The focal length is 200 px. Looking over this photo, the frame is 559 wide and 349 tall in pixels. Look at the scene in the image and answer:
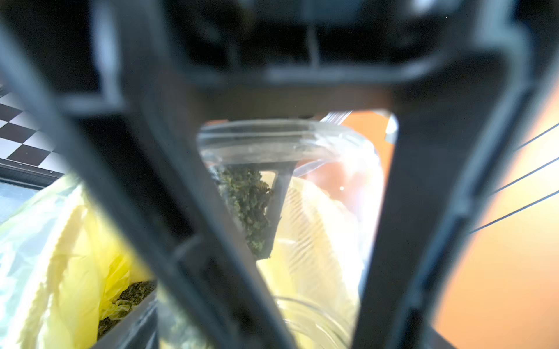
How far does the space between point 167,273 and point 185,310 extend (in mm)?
11

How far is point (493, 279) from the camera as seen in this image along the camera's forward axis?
1.052ft

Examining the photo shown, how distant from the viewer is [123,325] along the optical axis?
0.210ft

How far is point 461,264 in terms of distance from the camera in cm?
35.5

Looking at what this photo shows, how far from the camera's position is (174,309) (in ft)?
0.267

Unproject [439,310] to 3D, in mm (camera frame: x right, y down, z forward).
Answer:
(307, 241, 360)

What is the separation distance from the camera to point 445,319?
353mm

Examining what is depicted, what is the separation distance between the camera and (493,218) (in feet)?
1.097

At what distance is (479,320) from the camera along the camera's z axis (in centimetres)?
32.2

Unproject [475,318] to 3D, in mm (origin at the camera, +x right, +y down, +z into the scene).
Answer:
(336, 230, 326)

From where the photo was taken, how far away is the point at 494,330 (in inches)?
12.10

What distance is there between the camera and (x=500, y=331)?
30.3cm

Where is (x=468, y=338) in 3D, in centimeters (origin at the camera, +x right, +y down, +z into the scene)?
(32.5, 26.2, 32.6)
